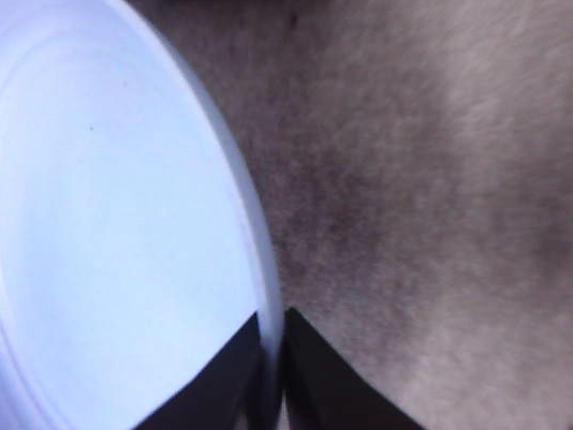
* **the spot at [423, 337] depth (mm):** 161
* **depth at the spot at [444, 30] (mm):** 159
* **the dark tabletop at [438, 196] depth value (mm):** 159
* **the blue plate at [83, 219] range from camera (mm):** 183
